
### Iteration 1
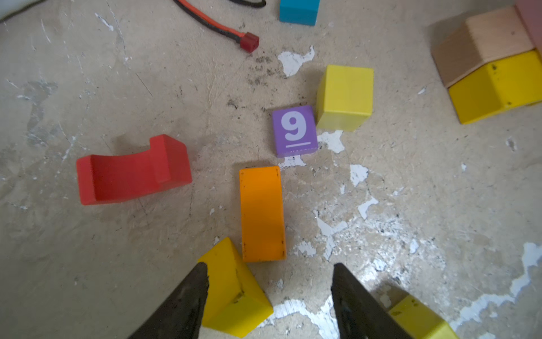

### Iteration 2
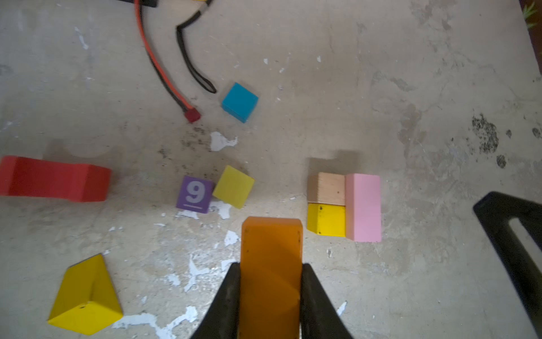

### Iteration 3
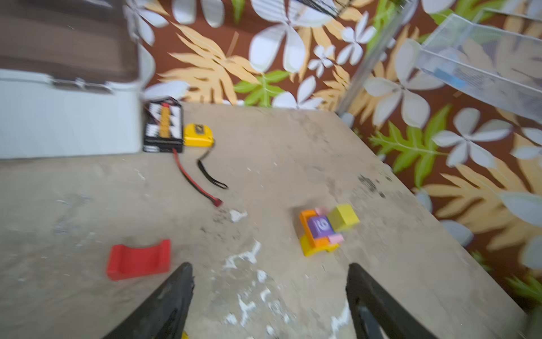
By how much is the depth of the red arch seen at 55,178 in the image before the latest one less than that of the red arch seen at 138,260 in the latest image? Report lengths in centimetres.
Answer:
6.6 cm
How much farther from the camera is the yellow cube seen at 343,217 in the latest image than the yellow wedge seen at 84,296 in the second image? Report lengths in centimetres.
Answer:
13.6 cm
